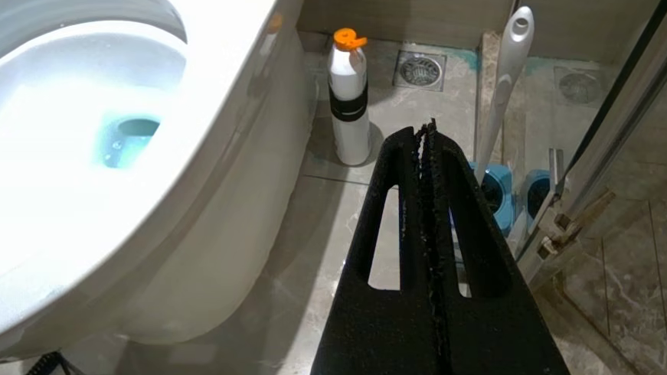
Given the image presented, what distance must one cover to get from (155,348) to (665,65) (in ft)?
2.364

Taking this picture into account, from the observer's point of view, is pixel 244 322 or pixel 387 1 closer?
pixel 244 322

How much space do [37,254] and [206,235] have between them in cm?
23.0

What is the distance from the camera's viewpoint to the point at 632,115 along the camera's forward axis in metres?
0.316

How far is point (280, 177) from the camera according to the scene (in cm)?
80.8

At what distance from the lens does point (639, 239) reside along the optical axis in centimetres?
76.5

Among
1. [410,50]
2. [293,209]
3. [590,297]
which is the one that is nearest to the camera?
[590,297]

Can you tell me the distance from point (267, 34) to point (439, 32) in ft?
1.903

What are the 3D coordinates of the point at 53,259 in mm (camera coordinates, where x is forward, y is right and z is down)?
(372, -199, 51)

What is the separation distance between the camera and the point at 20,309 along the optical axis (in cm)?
35.3

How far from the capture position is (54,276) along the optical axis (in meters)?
0.365

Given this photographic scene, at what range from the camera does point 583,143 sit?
1.292ft

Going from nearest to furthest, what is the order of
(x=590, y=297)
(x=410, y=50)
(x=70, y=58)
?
(x=70, y=58) < (x=590, y=297) < (x=410, y=50)

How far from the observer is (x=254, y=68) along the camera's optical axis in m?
0.490

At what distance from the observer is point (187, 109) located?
444 mm

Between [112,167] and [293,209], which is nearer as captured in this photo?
[112,167]

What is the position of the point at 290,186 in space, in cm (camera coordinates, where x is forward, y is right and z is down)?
(85.4, -7.0, -0.4)

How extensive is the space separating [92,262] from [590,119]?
0.391m

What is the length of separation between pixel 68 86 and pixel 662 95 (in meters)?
0.632

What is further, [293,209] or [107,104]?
[293,209]

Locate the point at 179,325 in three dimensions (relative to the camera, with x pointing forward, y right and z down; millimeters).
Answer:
(651, -193, 174)

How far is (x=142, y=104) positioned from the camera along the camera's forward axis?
655 mm

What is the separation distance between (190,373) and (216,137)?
0.422 metres
